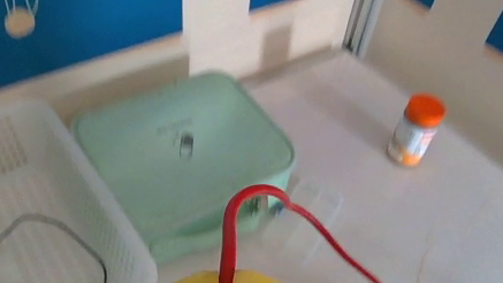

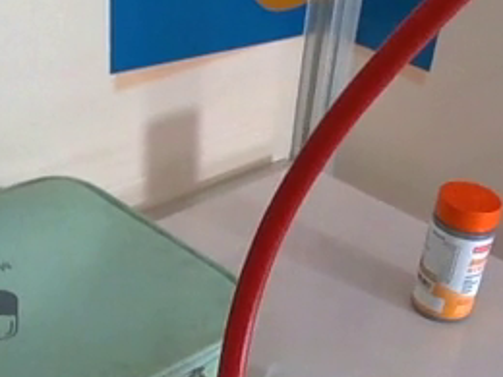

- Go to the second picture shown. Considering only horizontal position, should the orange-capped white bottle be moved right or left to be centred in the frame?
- left
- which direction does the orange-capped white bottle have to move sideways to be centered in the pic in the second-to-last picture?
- left
